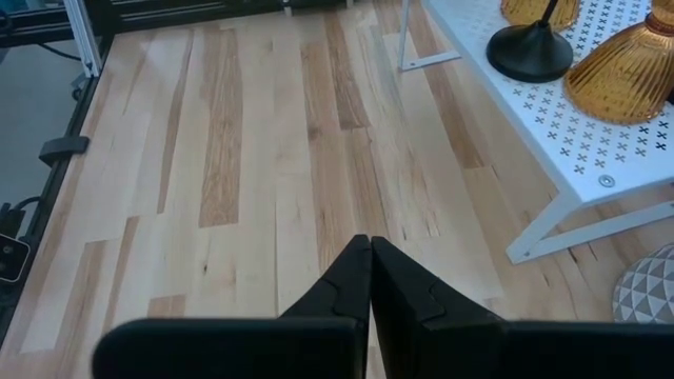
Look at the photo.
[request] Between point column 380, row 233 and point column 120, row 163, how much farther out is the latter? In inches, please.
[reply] 3.0 inches.
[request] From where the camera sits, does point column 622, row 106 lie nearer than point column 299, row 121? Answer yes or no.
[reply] Yes.
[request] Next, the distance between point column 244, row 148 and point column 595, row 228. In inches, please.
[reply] 16.2 inches.
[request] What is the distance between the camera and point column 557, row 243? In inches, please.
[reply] 13.6 inches.
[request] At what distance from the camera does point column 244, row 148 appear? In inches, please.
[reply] 17.5 inches.
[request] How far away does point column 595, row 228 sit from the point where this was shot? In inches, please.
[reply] 13.9 inches.
